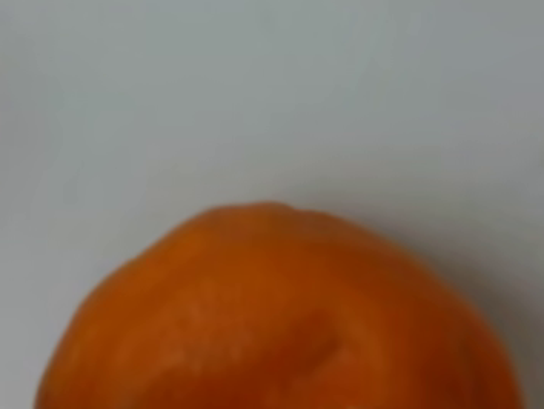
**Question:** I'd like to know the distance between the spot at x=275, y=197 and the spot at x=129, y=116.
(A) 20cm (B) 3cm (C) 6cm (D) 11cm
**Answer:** (B) 3cm

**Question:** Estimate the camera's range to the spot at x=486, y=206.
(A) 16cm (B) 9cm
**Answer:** (A) 16cm

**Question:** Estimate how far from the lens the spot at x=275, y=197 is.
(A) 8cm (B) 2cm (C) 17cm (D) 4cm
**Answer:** (C) 17cm

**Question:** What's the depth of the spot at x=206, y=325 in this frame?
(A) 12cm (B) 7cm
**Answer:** (A) 12cm

